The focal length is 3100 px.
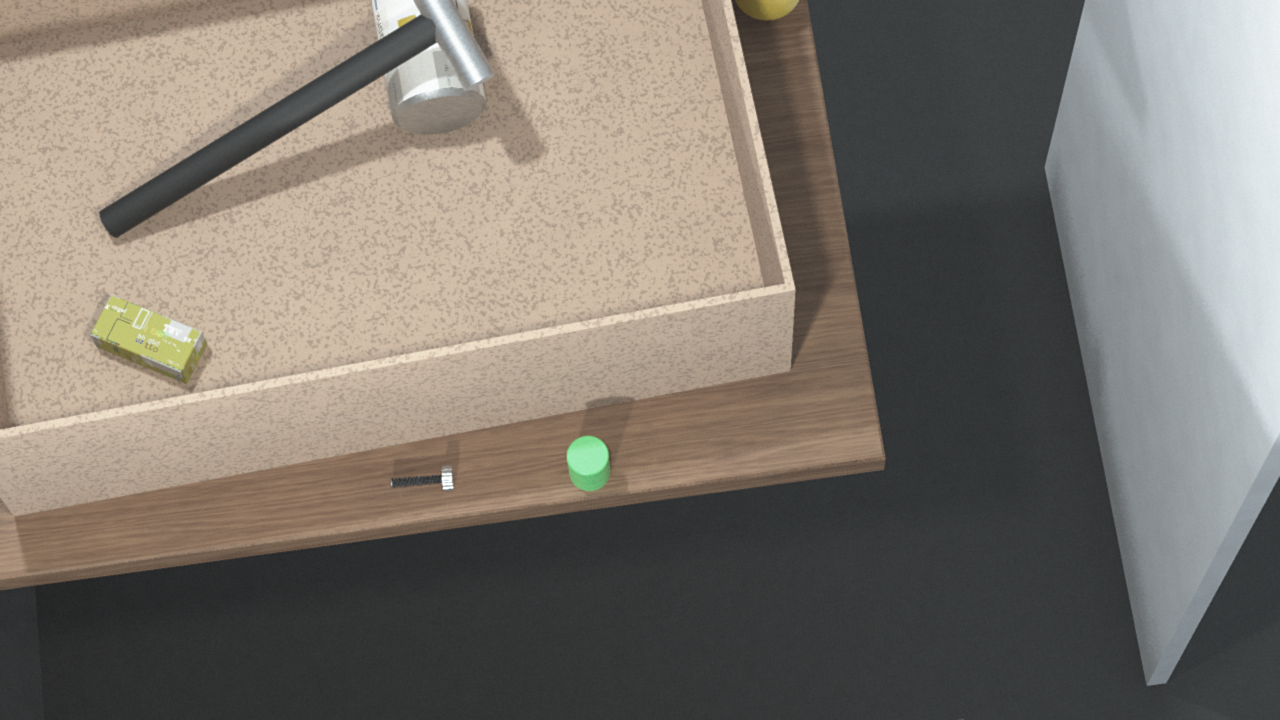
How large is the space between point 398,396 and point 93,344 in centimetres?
27.9

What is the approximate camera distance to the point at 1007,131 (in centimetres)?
334.6

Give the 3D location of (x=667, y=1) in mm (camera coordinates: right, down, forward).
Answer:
(22, -287, 2477)

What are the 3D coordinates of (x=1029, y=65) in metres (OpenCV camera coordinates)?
(0.424, -0.321, 3.372)

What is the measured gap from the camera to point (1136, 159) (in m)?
2.810

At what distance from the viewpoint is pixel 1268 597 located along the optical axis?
3.160m

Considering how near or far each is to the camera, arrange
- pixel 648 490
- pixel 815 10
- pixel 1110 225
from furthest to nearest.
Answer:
pixel 815 10 → pixel 1110 225 → pixel 648 490

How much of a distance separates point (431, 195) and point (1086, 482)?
1.035m

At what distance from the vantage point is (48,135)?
8.037 ft

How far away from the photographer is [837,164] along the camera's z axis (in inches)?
131.40

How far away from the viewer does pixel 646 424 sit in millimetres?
2357

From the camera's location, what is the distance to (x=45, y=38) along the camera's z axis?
2.479m

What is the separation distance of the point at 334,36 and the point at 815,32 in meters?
1.022

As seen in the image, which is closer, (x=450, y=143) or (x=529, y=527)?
(x=450, y=143)

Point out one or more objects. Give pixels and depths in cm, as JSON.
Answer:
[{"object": "cylinder", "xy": [588, 463], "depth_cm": 230.5}, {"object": "hammer", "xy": [306, 107], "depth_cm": 235.7}]

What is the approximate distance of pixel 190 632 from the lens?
317.6 centimetres

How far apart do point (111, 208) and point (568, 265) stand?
357mm

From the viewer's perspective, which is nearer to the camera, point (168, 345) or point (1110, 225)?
point (168, 345)
